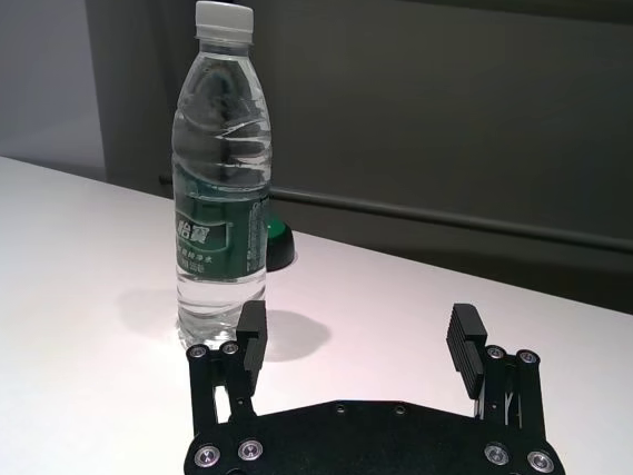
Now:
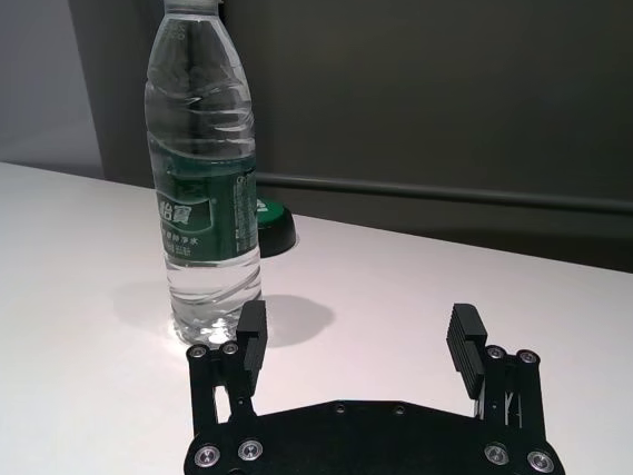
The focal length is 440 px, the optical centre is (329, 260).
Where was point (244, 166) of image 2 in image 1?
[260, 193]
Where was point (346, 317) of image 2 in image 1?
[342, 336]
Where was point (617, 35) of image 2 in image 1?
[607, 79]
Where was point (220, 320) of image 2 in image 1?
[225, 333]
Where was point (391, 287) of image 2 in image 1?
[384, 309]
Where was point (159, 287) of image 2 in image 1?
[166, 296]
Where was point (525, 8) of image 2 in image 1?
[523, 47]
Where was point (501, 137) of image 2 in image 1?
[493, 166]
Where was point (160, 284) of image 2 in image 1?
[168, 293]
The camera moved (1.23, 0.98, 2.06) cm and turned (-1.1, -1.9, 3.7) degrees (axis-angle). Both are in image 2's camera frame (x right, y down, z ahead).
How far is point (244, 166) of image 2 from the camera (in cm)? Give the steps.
In image 1: (260, 193)
Lens distortion: small
Without the rotation = (260, 193) rotated by (1.1, 1.9, -3.7) degrees = (270, 189)
Parallax in x = 270 - 244 = 26 px
Pixels from centre = 270 - 329 = -59 px
Depth = (focal length × move right - pixels from centre × move ahead) / parallax = (440 × 1.23 - (-59) × 2.06) / 26 = (541.2 - (-121.54)) / 26 = 662.74 / 26 = 25.5 cm
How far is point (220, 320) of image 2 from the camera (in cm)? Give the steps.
In image 1: (225, 333)
Lens distortion: small
Without the rotation = (225, 333) rotated by (1.1, 1.9, -3.7) degrees = (245, 330)
Parallax in x = 245 - 220 = 25 px
Pixels from centre = 245 - 329 = -84 px
Depth = (focal length × move right - pixels from centre × move ahead) / parallax = (440 × 1.23 - (-84) × 2.06) / 25 = (541.2 - (-173.04)) / 25 = 714.24 / 25 = 28.6 cm
